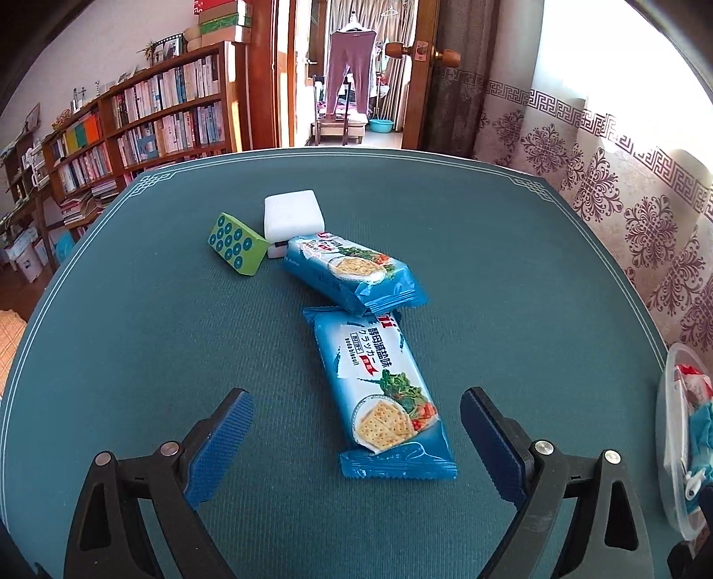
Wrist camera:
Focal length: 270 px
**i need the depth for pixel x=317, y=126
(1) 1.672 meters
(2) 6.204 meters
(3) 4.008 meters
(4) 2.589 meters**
4

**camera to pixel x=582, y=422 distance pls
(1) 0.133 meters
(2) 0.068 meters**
1

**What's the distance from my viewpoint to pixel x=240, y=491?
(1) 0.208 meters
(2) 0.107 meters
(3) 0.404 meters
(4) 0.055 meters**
2

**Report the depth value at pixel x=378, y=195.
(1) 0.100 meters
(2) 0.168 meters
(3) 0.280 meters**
3

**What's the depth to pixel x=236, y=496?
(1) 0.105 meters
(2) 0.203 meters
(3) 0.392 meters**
1

